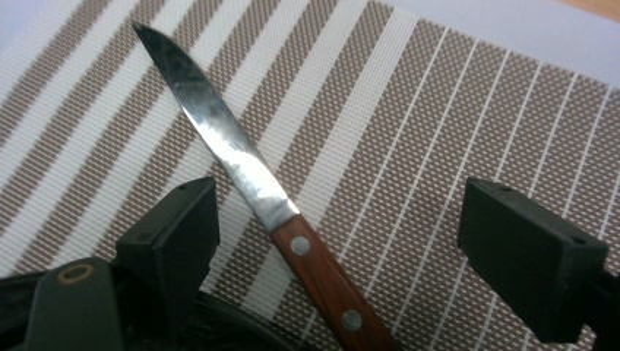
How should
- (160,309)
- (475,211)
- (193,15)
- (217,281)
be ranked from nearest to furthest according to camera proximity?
(160,309) → (475,211) → (217,281) → (193,15)

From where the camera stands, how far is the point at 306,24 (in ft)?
0.409

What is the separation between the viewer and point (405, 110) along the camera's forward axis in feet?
0.383

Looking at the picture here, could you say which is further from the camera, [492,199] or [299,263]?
[299,263]

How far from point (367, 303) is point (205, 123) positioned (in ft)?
0.268

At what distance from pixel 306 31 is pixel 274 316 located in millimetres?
105

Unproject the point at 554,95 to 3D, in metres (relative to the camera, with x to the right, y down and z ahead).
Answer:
(0.092, -0.030, 0.117)

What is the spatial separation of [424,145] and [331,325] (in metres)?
0.068

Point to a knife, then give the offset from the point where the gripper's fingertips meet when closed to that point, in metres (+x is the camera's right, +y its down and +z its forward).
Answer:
(284, 220), offset (-0.017, 0.006, -0.009)

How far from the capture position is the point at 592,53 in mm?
122

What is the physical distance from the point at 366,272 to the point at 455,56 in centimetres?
8.8

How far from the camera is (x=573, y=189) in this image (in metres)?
0.110

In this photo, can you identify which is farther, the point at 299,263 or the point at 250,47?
the point at 250,47

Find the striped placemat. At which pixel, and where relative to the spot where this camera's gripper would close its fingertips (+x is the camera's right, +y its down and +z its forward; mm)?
(440, 110), offset (40, -33, 4)

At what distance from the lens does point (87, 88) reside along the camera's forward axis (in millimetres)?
119

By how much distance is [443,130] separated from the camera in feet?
0.377

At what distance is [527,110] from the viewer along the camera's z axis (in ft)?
0.382

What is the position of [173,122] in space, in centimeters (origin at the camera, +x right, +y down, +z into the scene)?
(-5.0, -2.0, 11.6)

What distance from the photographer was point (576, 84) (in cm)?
11.8
